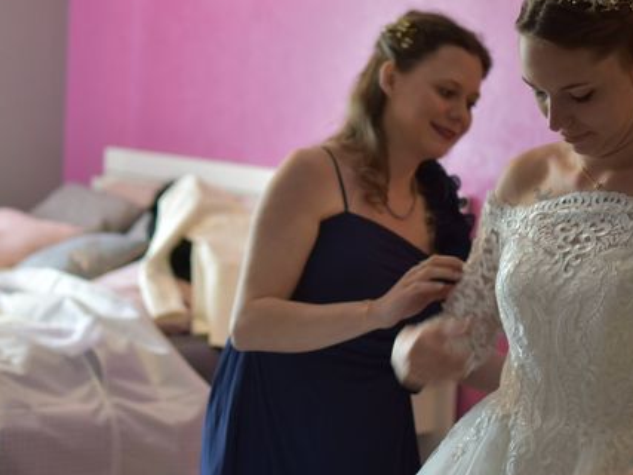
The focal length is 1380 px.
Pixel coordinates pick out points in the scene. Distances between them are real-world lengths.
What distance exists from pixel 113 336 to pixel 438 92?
1.70 metres

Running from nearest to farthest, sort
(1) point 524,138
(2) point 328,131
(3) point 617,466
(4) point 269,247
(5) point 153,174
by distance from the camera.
(3) point 617,466
(4) point 269,247
(1) point 524,138
(2) point 328,131
(5) point 153,174

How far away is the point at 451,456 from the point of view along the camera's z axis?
1607mm

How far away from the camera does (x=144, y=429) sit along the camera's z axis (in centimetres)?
351

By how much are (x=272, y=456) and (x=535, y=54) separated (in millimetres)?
980

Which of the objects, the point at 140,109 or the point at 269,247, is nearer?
the point at 269,247

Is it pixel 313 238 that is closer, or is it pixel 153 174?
pixel 313 238

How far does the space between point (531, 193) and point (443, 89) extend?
0.63m

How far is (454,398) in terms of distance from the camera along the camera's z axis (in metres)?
3.72

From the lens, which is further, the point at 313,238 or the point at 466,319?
the point at 313,238

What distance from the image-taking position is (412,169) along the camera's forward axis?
2247mm

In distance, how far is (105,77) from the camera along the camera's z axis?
18.5 feet

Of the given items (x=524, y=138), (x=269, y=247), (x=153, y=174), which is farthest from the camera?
(x=153, y=174)

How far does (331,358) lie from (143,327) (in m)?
1.61

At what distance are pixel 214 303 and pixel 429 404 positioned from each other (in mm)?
643

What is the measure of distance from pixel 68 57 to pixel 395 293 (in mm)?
4308

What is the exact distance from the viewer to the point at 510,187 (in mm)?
1613

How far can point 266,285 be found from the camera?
2079mm

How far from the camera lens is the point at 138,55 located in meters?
5.38

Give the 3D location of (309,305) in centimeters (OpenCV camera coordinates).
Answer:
(-1, 10, 204)

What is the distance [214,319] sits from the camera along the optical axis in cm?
376

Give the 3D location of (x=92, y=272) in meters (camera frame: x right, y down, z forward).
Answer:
(-0.70, 0.11, 4.32)

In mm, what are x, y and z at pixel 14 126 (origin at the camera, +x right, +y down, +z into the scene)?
(-1280, -467, 5807)
